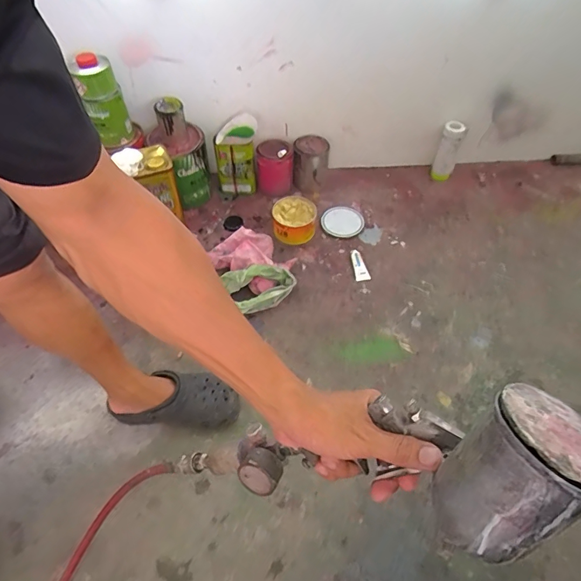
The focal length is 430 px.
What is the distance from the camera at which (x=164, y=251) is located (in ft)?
1.151

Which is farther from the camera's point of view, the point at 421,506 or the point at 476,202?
the point at 476,202

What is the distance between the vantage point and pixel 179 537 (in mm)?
785

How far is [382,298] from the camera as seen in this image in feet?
3.728

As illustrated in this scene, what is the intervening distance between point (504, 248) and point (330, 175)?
61.1cm

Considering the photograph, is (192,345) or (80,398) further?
(80,398)

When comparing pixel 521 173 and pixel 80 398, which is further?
pixel 521 173

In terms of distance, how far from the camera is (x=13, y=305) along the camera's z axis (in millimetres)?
597

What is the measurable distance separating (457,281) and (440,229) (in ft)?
0.703

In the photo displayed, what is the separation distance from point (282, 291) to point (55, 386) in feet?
1.863

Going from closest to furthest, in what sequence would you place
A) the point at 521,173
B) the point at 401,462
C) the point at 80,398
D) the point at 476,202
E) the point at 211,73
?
1. the point at 401,462
2. the point at 80,398
3. the point at 211,73
4. the point at 476,202
5. the point at 521,173

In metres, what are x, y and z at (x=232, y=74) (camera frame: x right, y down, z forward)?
(-0.170, -0.629, 1.255)

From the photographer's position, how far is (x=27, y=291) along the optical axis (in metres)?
0.586

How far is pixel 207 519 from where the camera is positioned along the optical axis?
81.2cm

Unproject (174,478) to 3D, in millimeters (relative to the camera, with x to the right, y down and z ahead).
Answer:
(-226, 368, 844)

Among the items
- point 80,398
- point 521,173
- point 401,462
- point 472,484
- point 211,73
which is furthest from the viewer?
point 521,173

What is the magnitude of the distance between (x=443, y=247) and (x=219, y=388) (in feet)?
2.484

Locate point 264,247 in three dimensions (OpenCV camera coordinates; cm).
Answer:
(-7.4, -12.3, 122.7)

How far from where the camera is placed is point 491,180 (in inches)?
59.37

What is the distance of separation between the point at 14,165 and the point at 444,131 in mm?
1376

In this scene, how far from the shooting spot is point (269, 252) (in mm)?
1206

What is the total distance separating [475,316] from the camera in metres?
1.146

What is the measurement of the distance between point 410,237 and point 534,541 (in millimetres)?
1085
